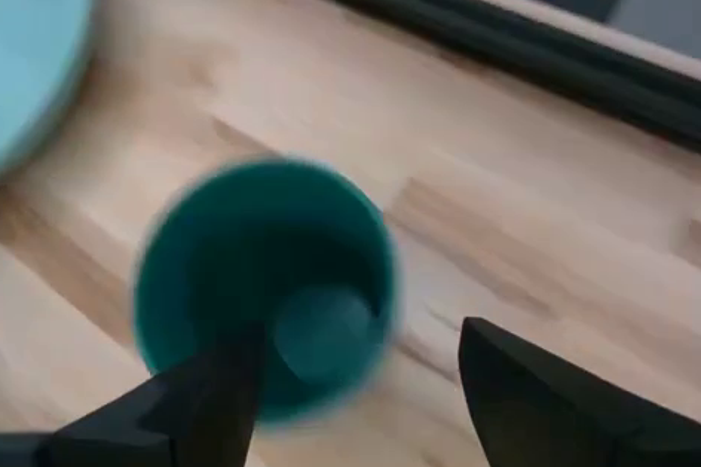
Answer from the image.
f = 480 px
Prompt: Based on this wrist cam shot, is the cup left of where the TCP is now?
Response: Yep.

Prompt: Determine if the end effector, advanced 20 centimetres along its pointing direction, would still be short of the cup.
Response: Nope.

